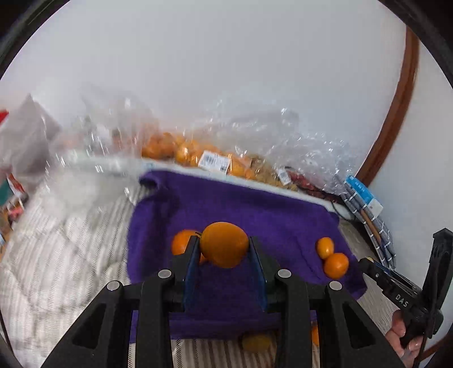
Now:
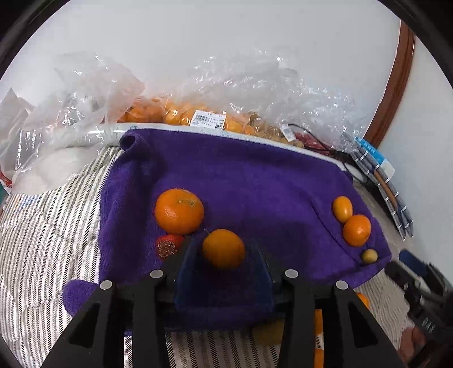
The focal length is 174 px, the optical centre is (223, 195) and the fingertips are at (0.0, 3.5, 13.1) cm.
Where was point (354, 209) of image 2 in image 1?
[335, 248]
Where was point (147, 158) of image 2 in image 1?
[164, 200]
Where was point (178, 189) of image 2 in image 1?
[190, 230]
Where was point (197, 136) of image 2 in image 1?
[205, 181]
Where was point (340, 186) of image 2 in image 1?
[326, 227]
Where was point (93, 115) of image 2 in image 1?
[114, 147]
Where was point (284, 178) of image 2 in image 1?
[276, 220]
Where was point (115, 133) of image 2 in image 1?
[134, 169]
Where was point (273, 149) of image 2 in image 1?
[269, 194]
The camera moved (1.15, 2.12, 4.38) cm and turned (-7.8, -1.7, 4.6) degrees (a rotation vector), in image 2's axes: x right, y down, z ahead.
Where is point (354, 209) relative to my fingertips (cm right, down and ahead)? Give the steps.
Same point in image 1: (335, 248)
Lens distortion: too large to triangulate
Depth ≈ 22.3 cm
Right of the camera ≈ 21.3 cm
Down from the camera ≈ 2.2 cm
Offset = (right, down, depth) − fingertips = (21.3, 2.2, 22.3) − (0.0, 3.5, 13.1) = (21.3, -1.3, 9.2) cm
Would closing now pinch that exact spot? no
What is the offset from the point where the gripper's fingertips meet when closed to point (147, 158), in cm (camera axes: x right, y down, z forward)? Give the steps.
Same point in image 1: (164, 200)
Lens distortion: too large to triangulate
Depth ≈ 16.5 cm
Right of the camera ≈ -7.9 cm
Down from the camera ≈ -3.9 cm
Offset = (right, down, depth) − fingertips = (-7.9, -3.9, 16.5) − (0.0, 3.5, 13.1) = (-7.9, -7.4, 3.4) cm
Would closing now pinch that exact spot? no
